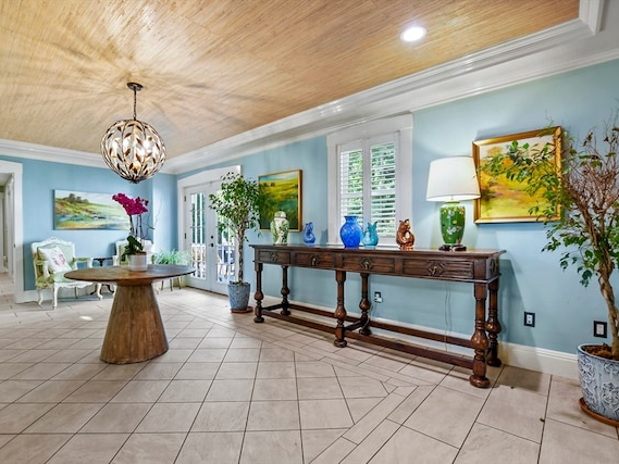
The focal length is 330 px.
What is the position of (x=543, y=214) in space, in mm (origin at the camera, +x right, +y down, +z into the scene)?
(1607, -120, 2344)

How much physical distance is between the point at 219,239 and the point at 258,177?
1.44 metres

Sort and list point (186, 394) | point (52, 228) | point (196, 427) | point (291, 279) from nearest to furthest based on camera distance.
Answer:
point (196, 427), point (186, 394), point (291, 279), point (52, 228)

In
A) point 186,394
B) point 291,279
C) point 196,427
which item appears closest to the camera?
point 196,427

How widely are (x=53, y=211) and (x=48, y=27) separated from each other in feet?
13.9

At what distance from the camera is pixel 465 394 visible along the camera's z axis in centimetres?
228

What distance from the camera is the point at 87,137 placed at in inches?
185

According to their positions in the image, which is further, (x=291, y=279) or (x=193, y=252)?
(x=193, y=252)

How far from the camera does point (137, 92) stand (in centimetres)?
322

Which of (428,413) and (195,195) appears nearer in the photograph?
(428,413)

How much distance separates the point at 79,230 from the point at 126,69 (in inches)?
160

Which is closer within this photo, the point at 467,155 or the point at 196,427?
the point at 196,427

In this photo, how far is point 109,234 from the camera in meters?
5.99

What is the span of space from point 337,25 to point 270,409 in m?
2.51

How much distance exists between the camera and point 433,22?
2.18 metres

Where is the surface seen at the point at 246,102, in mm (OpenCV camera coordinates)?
(-673, -1374, 3509)

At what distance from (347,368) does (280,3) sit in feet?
8.54

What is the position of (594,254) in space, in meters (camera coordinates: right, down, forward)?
(1.69, 0.14, 2.04)

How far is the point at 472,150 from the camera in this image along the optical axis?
288 cm

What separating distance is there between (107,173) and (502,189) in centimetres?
623

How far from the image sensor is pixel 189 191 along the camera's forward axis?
20.7 feet

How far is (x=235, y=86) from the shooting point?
310 centimetres

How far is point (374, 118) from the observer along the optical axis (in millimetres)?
3504
